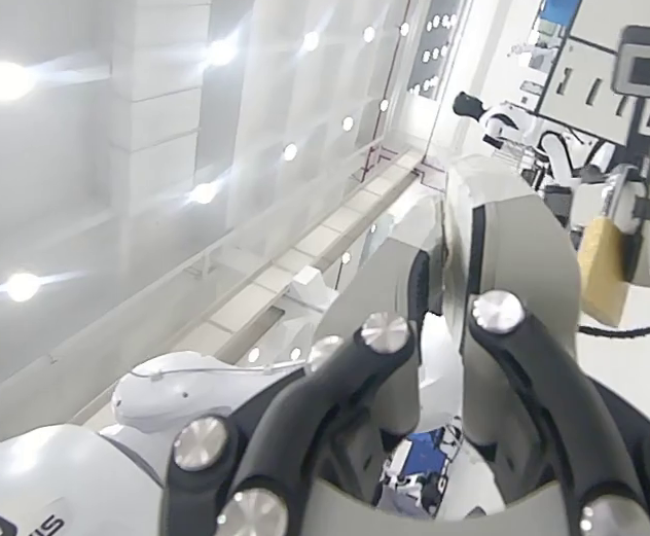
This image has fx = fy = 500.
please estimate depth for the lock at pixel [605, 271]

0.245 m

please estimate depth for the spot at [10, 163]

3.492 m

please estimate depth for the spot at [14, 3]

2.980 m

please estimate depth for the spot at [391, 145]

7.080 m

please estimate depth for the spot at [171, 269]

5.167 m

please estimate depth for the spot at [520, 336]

0.082 m

